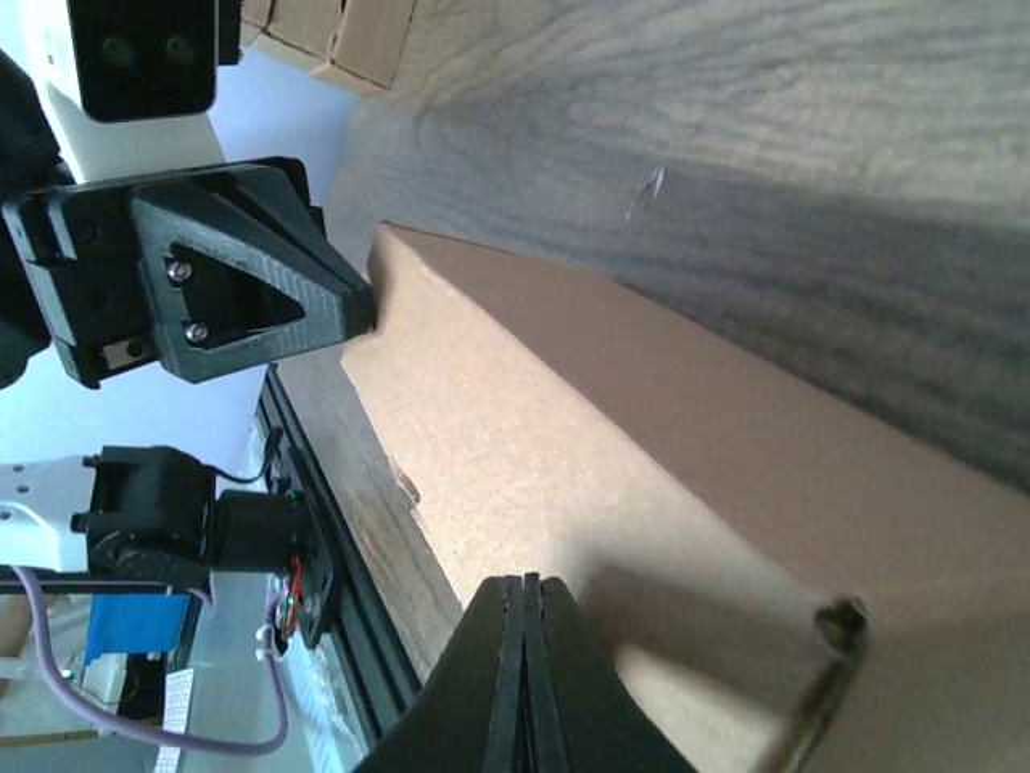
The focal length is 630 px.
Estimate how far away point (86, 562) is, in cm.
40.5
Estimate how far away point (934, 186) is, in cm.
15.3
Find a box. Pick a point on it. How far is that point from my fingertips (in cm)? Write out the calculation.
Where the fingertips would meet: pixel (522, 613), depth ≈ 9.5 cm
Box: pixel (348, 41), depth ≈ 51.3 cm
Ahead = object depth - fingertip depth = 51.3 - 9.5 = 41.8 cm
Right of the fingertips ≈ -13.6 cm
Down from the fingertips ≈ -31.9 cm
Distance = √(ahead² + right² + down²) = √(41.8² + (-13.6)² + (-31.9)²) = 54.3 cm
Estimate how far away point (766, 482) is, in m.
0.090
